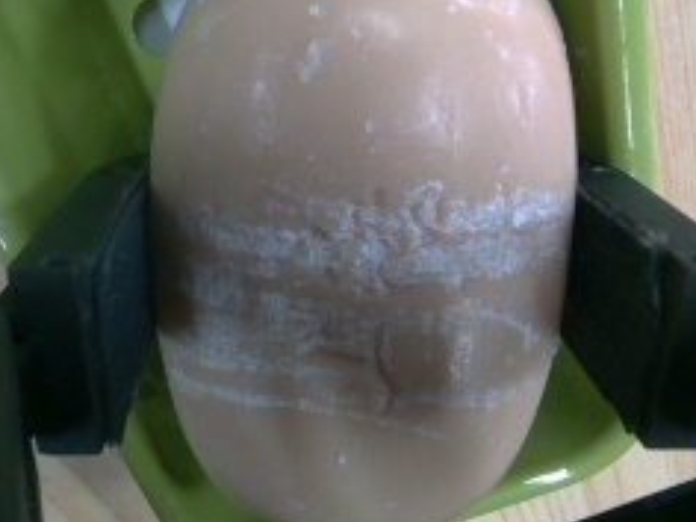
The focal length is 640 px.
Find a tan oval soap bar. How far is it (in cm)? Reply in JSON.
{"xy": [364, 145], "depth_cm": 7.1}
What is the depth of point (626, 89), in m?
0.090
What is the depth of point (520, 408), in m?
0.085
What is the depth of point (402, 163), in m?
0.071
